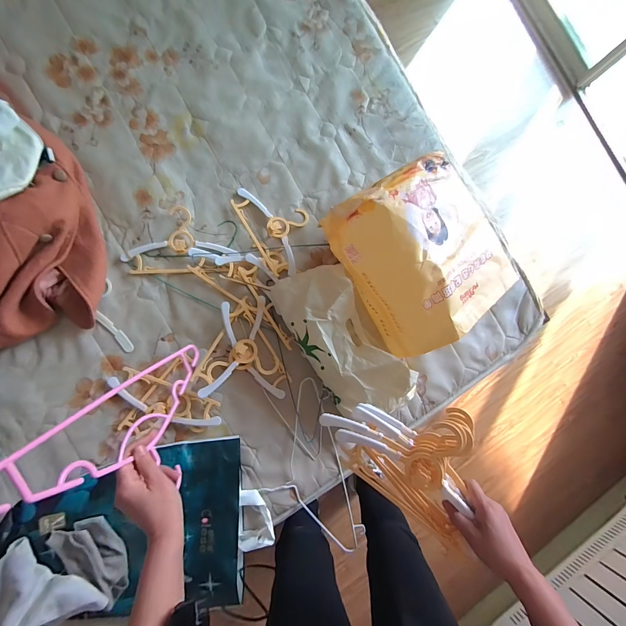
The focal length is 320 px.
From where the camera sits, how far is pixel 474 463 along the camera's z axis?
1.343 metres

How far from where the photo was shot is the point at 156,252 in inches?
31.53

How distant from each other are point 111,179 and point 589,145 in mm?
1910

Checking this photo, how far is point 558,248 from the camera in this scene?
144.1cm

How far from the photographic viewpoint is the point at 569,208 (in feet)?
4.705

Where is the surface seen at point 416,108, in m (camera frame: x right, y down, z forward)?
(0.297, -0.581, 0.923)

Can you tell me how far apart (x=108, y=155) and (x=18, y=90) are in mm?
258

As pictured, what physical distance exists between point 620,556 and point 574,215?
1.316 metres

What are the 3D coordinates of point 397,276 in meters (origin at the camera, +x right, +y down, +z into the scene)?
(0.181, -0.076, 0.684)

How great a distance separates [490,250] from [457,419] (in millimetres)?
457

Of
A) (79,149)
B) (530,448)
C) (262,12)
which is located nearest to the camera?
(79,149)

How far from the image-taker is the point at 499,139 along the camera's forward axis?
4.932 ft

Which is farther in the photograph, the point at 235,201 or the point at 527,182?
the point at 527,182

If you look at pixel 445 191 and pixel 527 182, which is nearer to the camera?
pixel 445 191

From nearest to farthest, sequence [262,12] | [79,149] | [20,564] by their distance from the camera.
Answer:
[20,564] → [79,149] → [262,12]

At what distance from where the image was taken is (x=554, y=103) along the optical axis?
1501 millimetres

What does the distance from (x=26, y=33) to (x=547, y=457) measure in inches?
88.62

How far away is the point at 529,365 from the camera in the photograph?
138.4 centimetres

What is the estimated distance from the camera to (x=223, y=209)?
0.836 meters

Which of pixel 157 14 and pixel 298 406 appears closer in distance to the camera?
pixel 298 406

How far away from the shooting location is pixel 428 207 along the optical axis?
2.265 ft

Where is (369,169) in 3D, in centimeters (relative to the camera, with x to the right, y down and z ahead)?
(15.5, -39.0, 88.5)

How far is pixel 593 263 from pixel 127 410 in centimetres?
186.3
